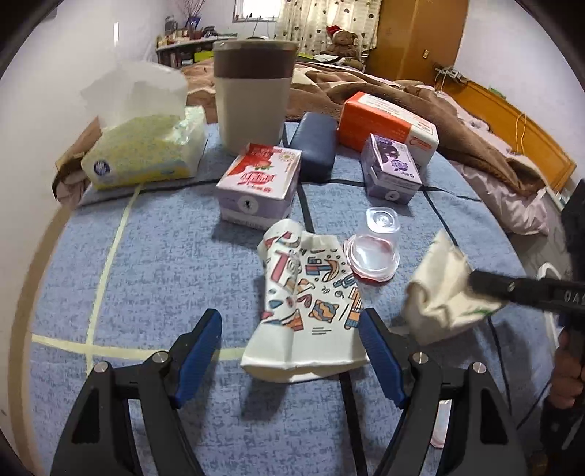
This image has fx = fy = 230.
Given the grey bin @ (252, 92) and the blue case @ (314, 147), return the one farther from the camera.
the blue case
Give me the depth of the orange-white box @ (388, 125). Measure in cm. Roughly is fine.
22 centimeters
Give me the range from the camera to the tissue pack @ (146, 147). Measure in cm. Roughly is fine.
16 centimeters
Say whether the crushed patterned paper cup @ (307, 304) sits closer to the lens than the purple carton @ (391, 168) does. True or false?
true
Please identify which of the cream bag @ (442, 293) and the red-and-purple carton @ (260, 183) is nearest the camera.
the cream bag
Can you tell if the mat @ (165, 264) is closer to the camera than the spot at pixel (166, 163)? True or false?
true
